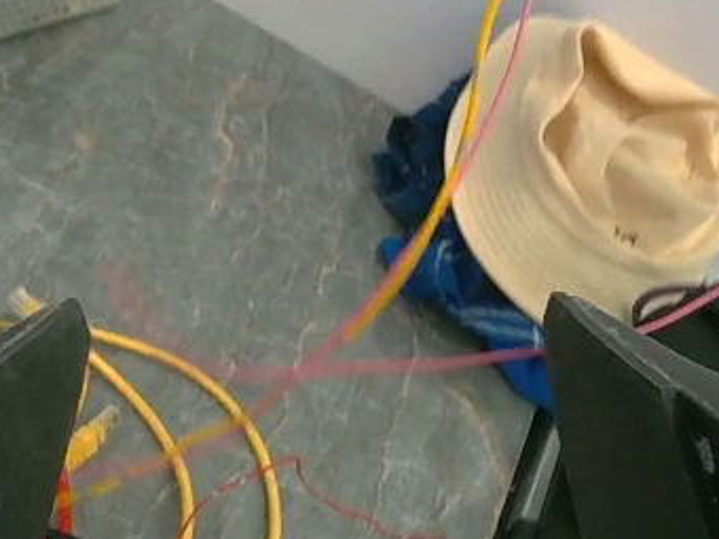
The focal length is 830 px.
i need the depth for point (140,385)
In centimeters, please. 46 cm
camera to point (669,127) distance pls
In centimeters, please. 62 cm
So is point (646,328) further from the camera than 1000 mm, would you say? no
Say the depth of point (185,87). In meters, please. 0.67 m
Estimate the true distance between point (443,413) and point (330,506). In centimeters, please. 11 cm
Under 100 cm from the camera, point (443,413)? yes
